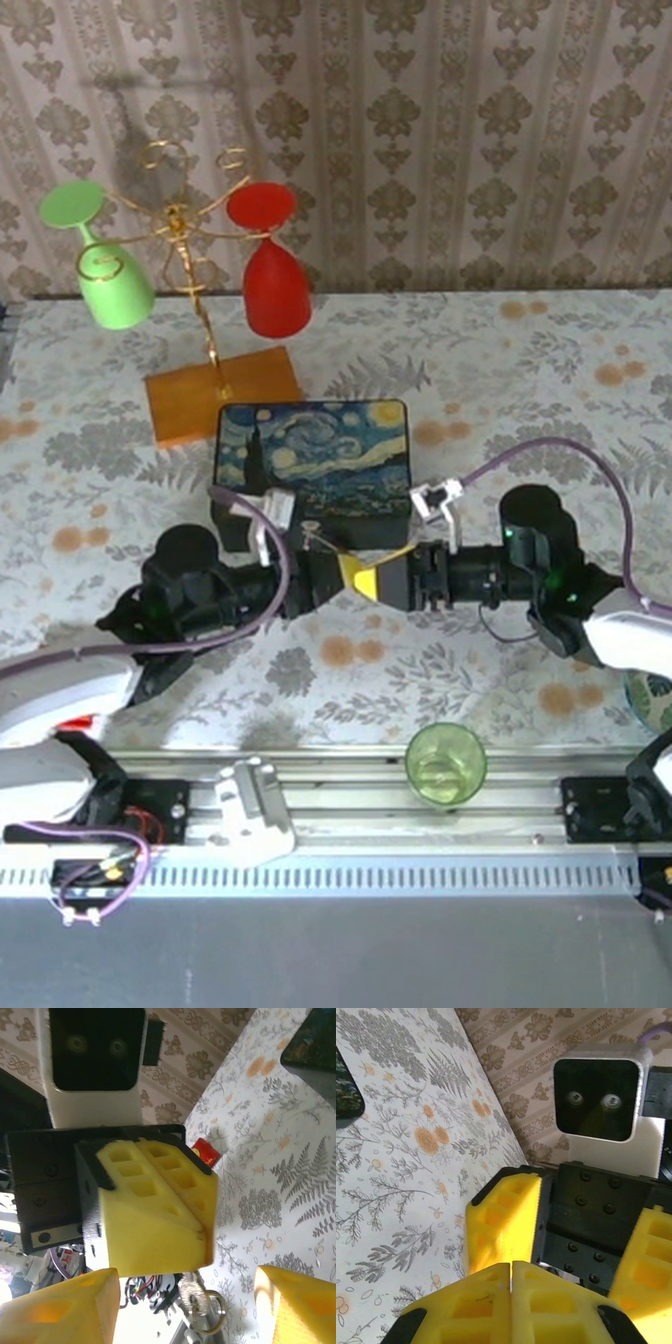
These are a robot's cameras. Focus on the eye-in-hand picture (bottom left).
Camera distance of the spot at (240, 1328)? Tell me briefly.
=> 26.2 cm or so.
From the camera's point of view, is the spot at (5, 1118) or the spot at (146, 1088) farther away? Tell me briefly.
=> The spot at (146, 1088), it's more distant.
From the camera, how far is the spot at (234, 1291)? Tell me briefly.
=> Roughly 28.8 cm from the viewpoint.
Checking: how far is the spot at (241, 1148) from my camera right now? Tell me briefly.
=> Depth: 38.7 cm.
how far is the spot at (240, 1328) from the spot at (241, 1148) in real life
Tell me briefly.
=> Looks like 22.9 cm.
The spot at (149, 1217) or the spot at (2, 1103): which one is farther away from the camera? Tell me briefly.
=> The spot at (2, 1103) lies farther out.
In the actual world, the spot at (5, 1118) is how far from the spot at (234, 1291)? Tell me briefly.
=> approx 26.2 cm
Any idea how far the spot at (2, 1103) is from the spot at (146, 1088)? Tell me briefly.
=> It comes to 50.7 cm.
